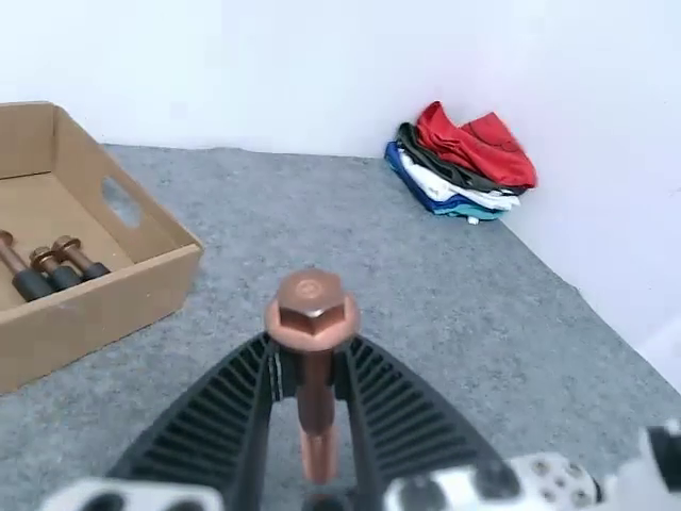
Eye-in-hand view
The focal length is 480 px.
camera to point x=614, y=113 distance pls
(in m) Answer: Maybe 0.617 m.
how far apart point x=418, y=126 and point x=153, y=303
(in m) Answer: About 0.506 m.
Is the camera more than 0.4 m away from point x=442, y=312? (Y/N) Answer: Y
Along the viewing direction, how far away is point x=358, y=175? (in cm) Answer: 67.1 cm.
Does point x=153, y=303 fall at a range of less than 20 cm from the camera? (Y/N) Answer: N
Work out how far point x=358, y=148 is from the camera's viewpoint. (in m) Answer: Roughly 0.701 m.
